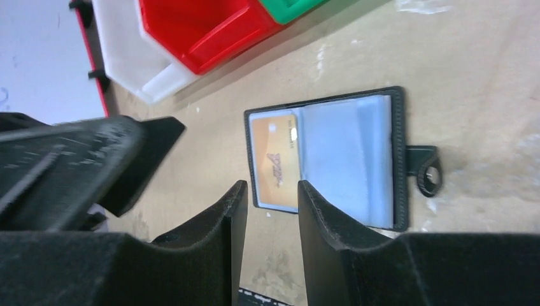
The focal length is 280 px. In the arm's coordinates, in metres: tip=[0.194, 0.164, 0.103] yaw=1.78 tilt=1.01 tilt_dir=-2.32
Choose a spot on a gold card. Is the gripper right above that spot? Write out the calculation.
Gold card: at (274, 130)
Where the gripper would land: (348, 166)
Gap right in the image: about -0.082 m
Gap up in the image: about 0.026 m
Image right, in the arm's axes = (cos(yaw), sin(yaw)) = (cos(1.78), sin(1.78)) = (-0.208, 0.978)
Image up, in the arm's axes = (-sin(yaw), cos(yaw)) = (-0.978, -0.208)
Move = gap right * image right + gap up * image up = -0.082 * (-0.208, 0.978) + 0.026 * (-0.978, -0.208) = (-0.008, -0.086) m
Target = tip + move = (0.194, 0.164) + (-0.008, -0.086) = (0.186, 0.078) m
Length of the move = sqrt((-0.008)^2 + (-0.086)^2) = 0.086 m
Lined up (within 0.02 m)? 0.086 >= 0.02, so no
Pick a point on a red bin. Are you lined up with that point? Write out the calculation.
Red bin: at (207, 20)
Where the gripper would land: (348, 166)
Gap right in the image: about -0.163 m
Gap up in the image: about 0.141 m
Image right, in the arm's axes = (cos(yaw), sin(yaw)) = (cos(1.78), sin(1.78)) = (-0.208, 0.978)
Image up, in the arm's axes = (-sin(yaw), cos(yaw)) = (-0.978, -0.208)
Move = gap right * image right + gap up * image up = -0.163 * (-0.208, 0.978) + 0.141 * (-0.978, -0.208) = (-0.104, -0.189) m
Target = tip + move = (0.194, 0.164) + (-0.104, -0.189) = (0.090, -0.025) m
Length of the move = sqrt((-0.104)^2 + (-0.189)^2) = 0.216 m
Lined up (within 0.02 m)? 0.216 >= 0.02, so no
